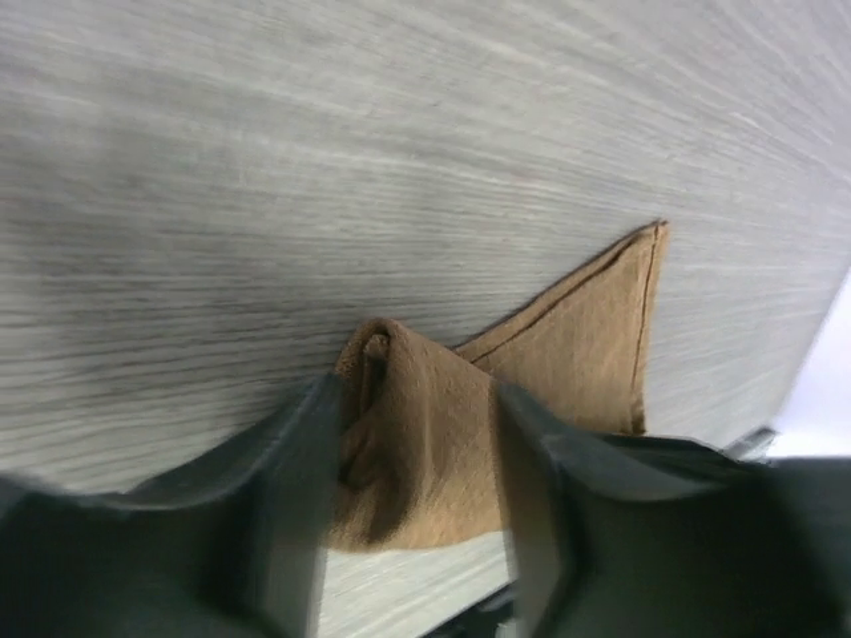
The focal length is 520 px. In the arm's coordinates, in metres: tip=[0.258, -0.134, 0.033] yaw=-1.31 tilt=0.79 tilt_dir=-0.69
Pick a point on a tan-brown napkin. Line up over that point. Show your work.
Tan-brown napkin: pixel (418, 484)
Going straight down, the gripper lands at: (407, 380)
Gap right in the image ~ -0.008 m (measured in the arm's xy plane; from this camera angle, the point appears right of the landing spot)
Gap up in the image ~ -0.025 m
Image right, in the arm's axes = (cos(yaw), sin(yaw)) = (cos(-1.31), sin(-1.31)) = (0.258, -0.966)
Image up, in the arm's axes = (-sin(yaw), cos(yaw)) = (0.966, 0.258)
Move = gap right * image right + gap up * image up = -0.008 * (0.258, -0.966) + (-0.025) * (0.966, 0.258) = (-0.026, 0.001) m
New position = tip + move = (0.258, -0.134) + (-0.026, 0.001) = (0.232, -0.133) m
Length of the move = sqrt((-0.026)**2 + 0.001**2) = 0.026 m
Lined up before the move (within 0.02 m)? 0.026 >= 0.02, so no
